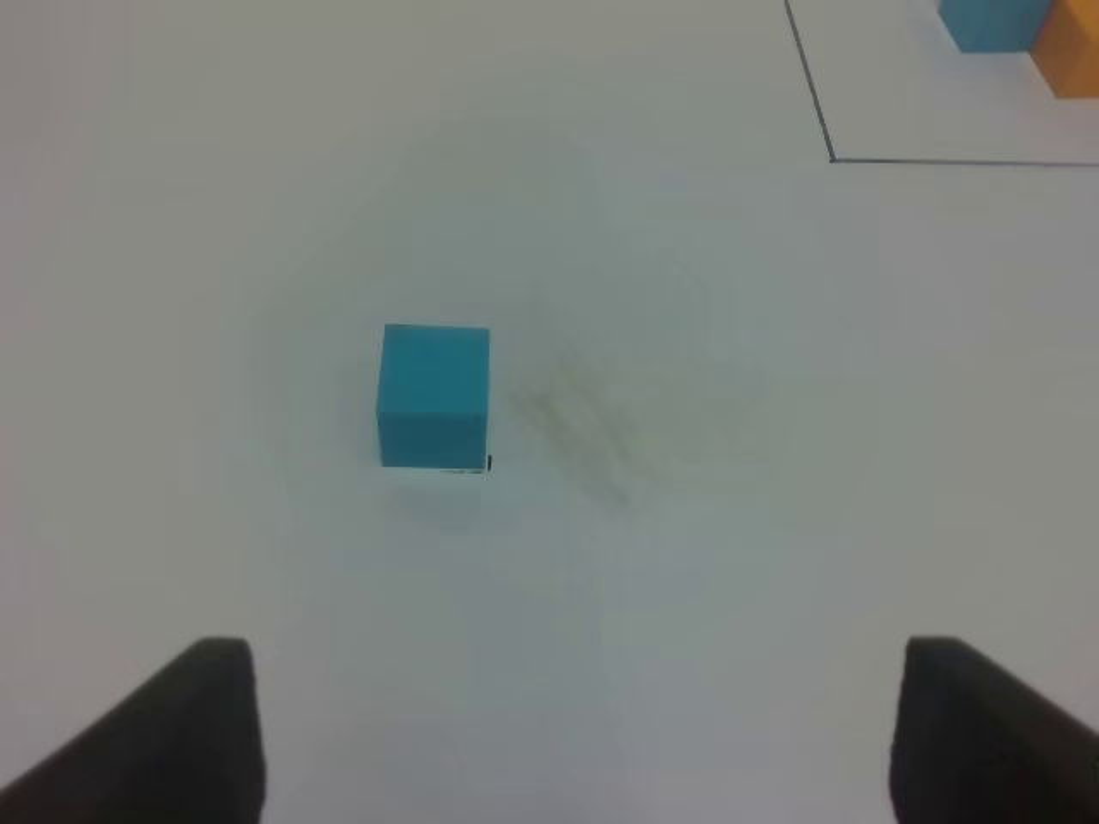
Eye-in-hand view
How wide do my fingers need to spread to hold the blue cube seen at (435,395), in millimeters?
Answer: 41
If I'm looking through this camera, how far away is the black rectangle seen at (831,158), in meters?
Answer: 0.518
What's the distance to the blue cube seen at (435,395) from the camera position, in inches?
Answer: 14.9
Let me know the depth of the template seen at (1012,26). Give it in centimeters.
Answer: 56.5
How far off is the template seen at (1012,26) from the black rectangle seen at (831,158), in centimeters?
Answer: 14.4
